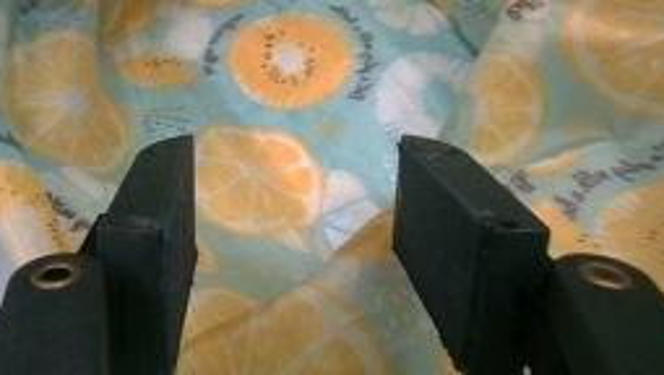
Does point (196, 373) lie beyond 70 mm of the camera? Yes
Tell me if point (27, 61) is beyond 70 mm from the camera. Yes
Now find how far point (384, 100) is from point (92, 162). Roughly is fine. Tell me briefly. Point (92, 162) and point (384, 100) are 104 mm apart.
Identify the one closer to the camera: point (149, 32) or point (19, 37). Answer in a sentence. Of point (149, 32) and point (19, 37), the one in front from the camera's view is point (19, 37).
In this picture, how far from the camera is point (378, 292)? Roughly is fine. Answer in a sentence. Relative to the camera, point (378, 292) sits at a depth of 102 mm.
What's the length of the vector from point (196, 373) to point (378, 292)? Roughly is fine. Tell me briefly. From point (196, 373) to point (378, 292) it is 35 mm.
